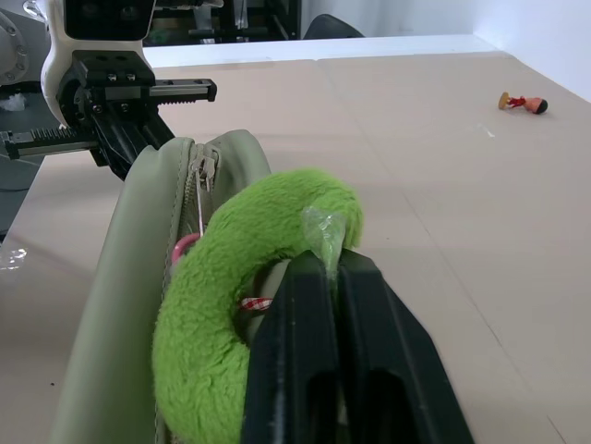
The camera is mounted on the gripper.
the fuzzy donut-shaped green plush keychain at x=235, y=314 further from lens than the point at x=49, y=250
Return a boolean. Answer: False
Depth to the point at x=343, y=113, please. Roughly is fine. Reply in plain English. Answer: That's 20 in.
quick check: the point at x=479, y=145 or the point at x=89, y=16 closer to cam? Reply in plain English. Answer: the point at x=89, y=16
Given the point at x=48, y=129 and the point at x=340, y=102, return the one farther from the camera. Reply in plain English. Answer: Farther: the point at x=340, y=102
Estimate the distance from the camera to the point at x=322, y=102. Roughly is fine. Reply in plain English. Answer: Approximately 21 in.
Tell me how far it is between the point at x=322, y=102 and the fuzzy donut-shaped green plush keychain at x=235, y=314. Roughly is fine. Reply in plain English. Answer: Approximately 19 in.
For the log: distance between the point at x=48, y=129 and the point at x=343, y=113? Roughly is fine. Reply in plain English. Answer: Close to 15 in.
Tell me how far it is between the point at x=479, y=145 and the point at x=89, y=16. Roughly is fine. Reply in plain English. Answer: Approximately 17 in.
